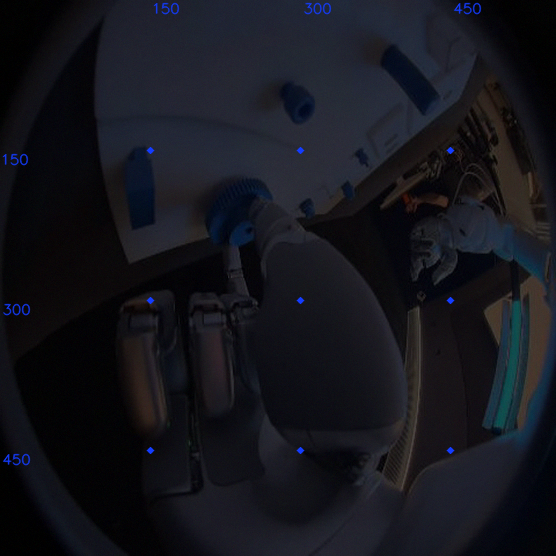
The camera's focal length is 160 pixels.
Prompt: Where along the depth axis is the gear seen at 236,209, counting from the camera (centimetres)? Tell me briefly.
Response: Maybe 12.6 centimeters.

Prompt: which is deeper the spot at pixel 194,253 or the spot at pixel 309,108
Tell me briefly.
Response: The spot at pixel 194,253 is farther.

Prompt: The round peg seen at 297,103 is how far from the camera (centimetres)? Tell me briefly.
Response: Its depth is about 4.9 centimeters.

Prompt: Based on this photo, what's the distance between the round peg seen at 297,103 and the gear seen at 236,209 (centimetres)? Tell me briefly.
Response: Best guess: 8.8 centimeters.

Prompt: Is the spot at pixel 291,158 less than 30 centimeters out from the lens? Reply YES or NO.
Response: YES

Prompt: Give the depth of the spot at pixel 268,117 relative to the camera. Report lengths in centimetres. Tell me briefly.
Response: It's roughly 6.5 centimeters from the lens.

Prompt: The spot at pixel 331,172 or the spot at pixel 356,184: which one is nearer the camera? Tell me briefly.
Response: The spot at pixel 331,172 is in front.

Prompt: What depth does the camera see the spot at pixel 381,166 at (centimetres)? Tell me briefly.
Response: Its depth is about 25.7 centimeters.

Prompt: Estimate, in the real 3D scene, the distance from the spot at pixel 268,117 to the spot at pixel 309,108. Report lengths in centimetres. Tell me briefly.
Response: Around 2.3 centimeters.

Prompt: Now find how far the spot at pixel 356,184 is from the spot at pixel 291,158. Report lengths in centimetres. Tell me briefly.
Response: They're about 24.3 centimeters apart.

